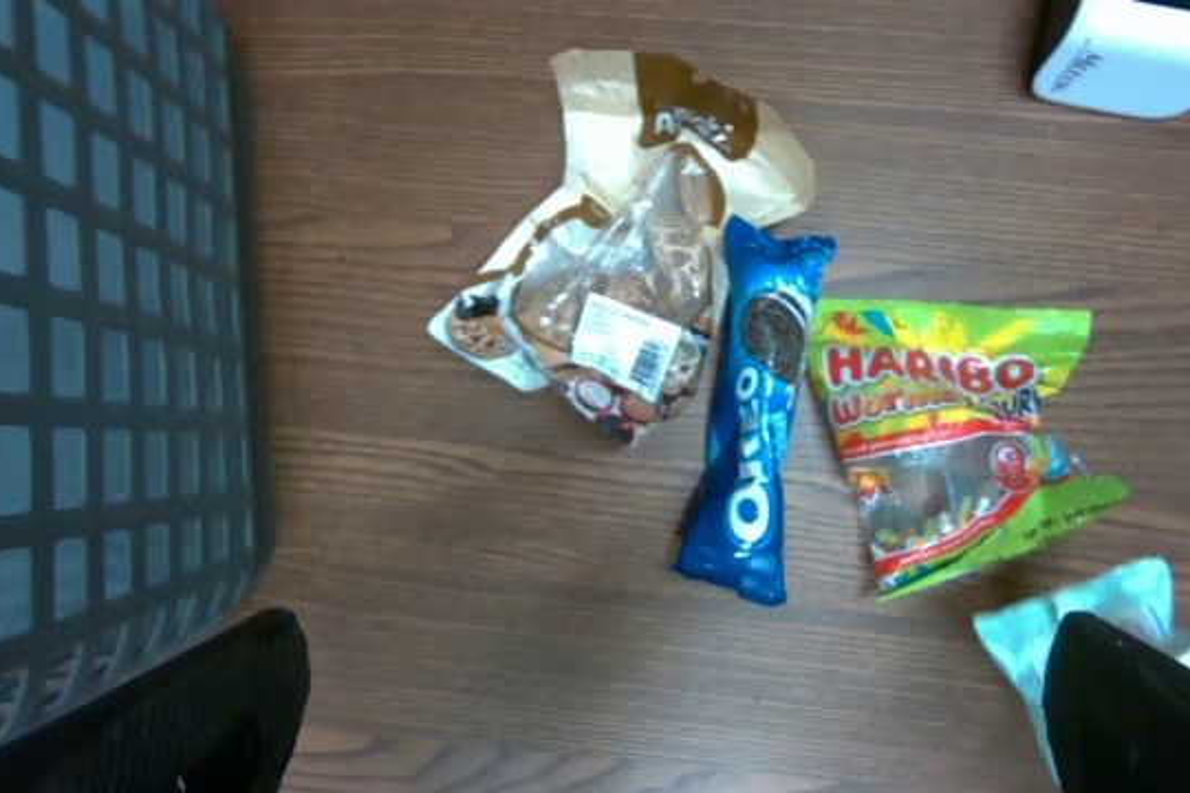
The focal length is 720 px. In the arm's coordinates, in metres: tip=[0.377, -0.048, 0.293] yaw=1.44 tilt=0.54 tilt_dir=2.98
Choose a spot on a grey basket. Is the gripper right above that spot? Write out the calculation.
Grey basket: at (113, 509)
Where the gripper would land: (654, 504)
Offset right in the image ≈ -0.193 m
Offset up in the image ≈ 0.006 m
Image right, in the arm's axes = (cos(yaw), sin(yaw)) = (cos(1.44), sin(1.44)) = (0.130, 0.991)
Image up, in the arm's axes = (-sin(yaw), cos(yaw)) = (-0.991, 0.130)
Move = offset right · image right + offset up · image up = -0.193 · (0.130, 0.991) + 0.006 · (-0.991, 0.130) = (-0.031, -0.190) m
Goal = tip + move = (0.377, -0.048) + (-0.031, -0.190) = (0.346, -0.238) m
Length of the move = √((-0.031)² + (-0.190)²) = 0.193 m
Lined up (within 0.02 m)? 0.193 ≥ 0.02, so no
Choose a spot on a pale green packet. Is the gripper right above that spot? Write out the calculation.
Pale green packet: at (1140, 582)
Where the gripper would land: (654, 504)
Offset right in the image ≈ 0.236 m
Offset up in the image ≈ -0.033 m
Image right, in the arm's axes = (cos(yaw), sin(yaw)) = (cos(1.44), sin(1.44)) = (0.130, 0.991)
Image up, in the arm's axes = (-sin(yaw), cos(yaw)) = (-0.991, 0.130)
Move = offset right · image right + offset up · image up = 0.236 · (0.130, 0.991) + (-0.033) · (-0.991, 0.130) = (0.063, 0.230) m
Goal = tip + move = (0.377, -0.048) + (0.063, 0.230) = (0.440, 0.182) m
Length of the move = √(0.063² + 0.230²) = 0.238 m
Lined up (within 0.02 m)? 0.238 ≥ 0.02, so no
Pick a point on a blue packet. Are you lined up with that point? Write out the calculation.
Blue packet: at (730, 558)
Where the gripper would land: (654, 504)
Offset right in the image ≈ 0.038 m
Offset up in the image ≈ -0.023 m
Image right, in the arm's axes = (cos(yaw), sin(yaw)) = (cos(1.44), sin(1.44)) = (0.130, 0.991)
Image up, in the arm's axes = (-sin(yaw), cos(yaw)) = (-0.991, 0.130)
Move = offset right · image right + offset up · image up = 0.038 · (0.130, 0.991) + (-0.023) · (-0.991, 0.130) = (0.028, 0.035) m
Goal = tip + move = (0.377, -0.048) + (0.028, 0.035) = (0.405, -0.013) m
Length of the move = √(0.028² + 0.035²) = 0.045 m
Lined up (within 0.02 m)? 0.045 ≥ 0.02, so no
